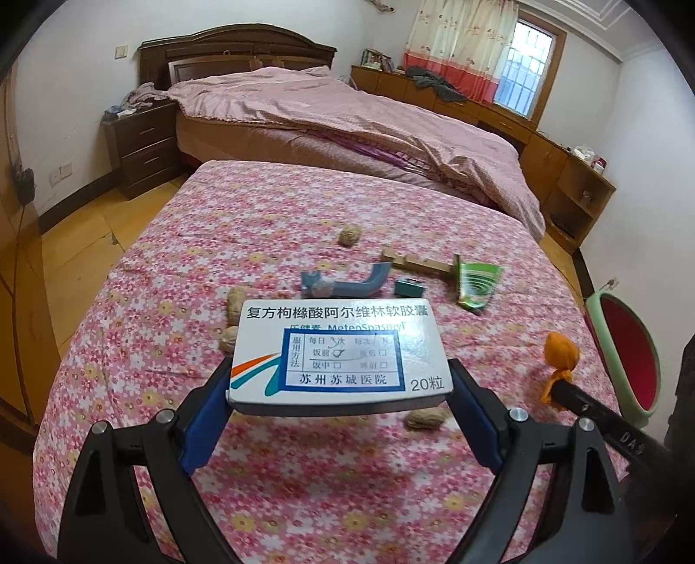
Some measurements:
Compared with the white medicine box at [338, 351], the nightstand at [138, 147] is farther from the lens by 90.8 cm.
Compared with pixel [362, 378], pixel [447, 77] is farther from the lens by 218.4 cm.
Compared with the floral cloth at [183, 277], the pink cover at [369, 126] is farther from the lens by 62.7 cm.
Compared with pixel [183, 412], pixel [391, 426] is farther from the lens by 7.7 cm.
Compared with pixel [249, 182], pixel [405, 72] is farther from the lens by 208.5 cm.
